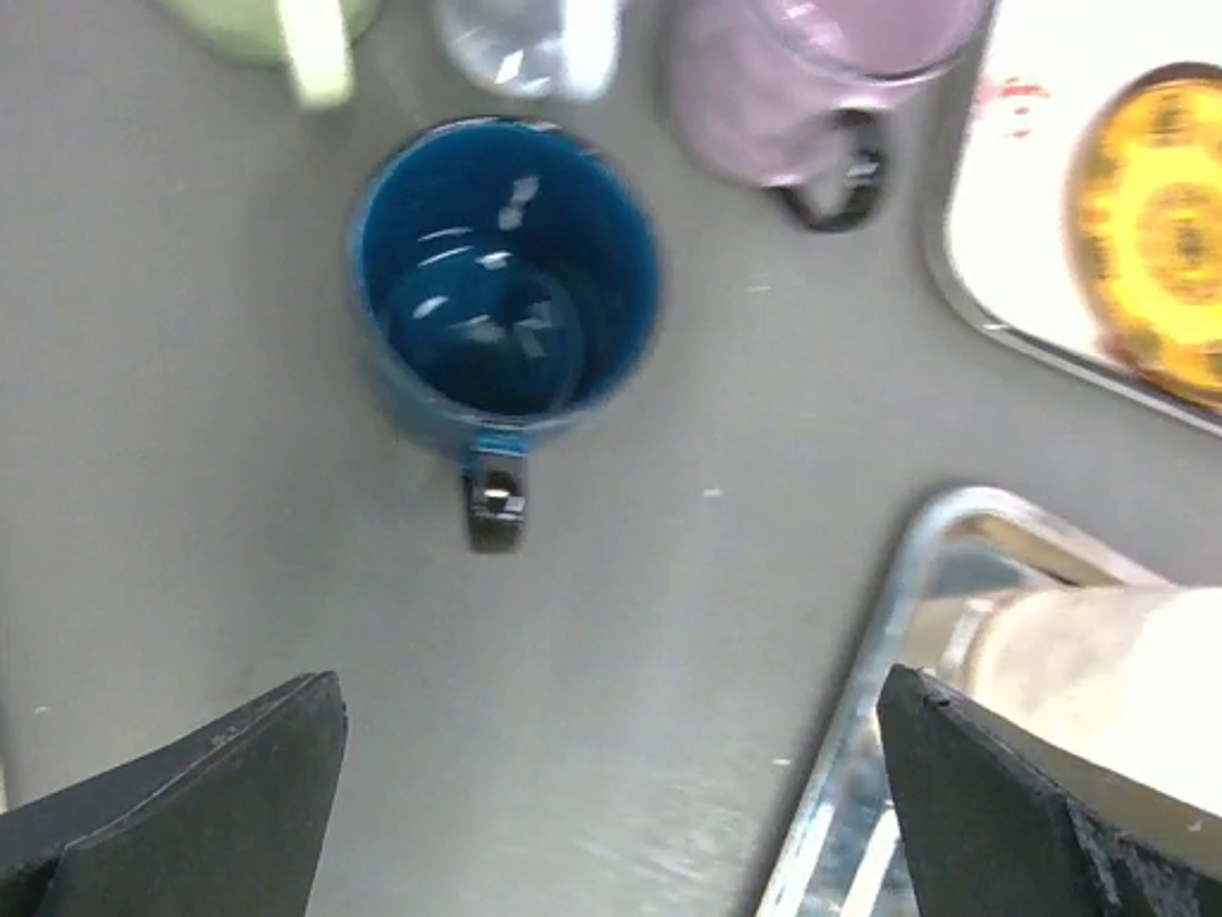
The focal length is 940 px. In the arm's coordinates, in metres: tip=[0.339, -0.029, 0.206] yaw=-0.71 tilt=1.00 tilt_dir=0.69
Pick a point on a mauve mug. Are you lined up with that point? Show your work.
Mauve mug: pixel (805, 84)
Where the gripper would land if lowered straight down: (475, 681)
Error right in the picture: about 0.095 m
Error up in the picture: about 0.192 m
Picture right, in the arm's axes = (cos(yaw), sin(yaw)) = (cos(-0.71), sin(-0.71)) = (0.758, -0.652)
Picture up, in the arm's axes = (-sin(yaw), cos(yaw)) = (0.652, 0.758)
Move = error right * picture right + error up * picture up = 0.095 * (0.758, -0.652) + 0.192 * (0.652, 0.758) = (0.197, 0.084) m
Goal = tip + move = (0.339, -0.029) + (0.197, 0.084) = (0.536, 0.055) m
Distance to move = sqrt(0.197^2 + 0.084^2) = 0.214 m
Lined up (within 0.02 m)? 0.214 >= 0.02, so no
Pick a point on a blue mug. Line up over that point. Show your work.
Blue mug: pixel (507, 287)
Where the gripper would land if lowered straight down: (475, 681)
Error right in the picture: about 0.008 m
Error up in the picture: about 0.141 m
Picture right, in the arm's axes = (cos(yaw), sin(yaw)) = (cos(-0.71), sin(-0.71)) = (0.758, -0.652)
Picture up, in the arm's axes = (-sin(yaw), cos(yaw)) = (0.652, 0.758)
Move = error right * picture right + error up * picture up = 0.008 * (0.758, -0.652) + 0.141 * (0.652, 0.758) = (0.098, 0.102) m
Goal = tip + move = (0.339, -0.029) + (0.098, 0.102) = (0.437, 0.073) m
Distance to move = sqrt(0.098^2 + 0.102^2) = 0.141 m
Lined up to begin with (within 0.02 m)? 0.141 >= 0.02, so no
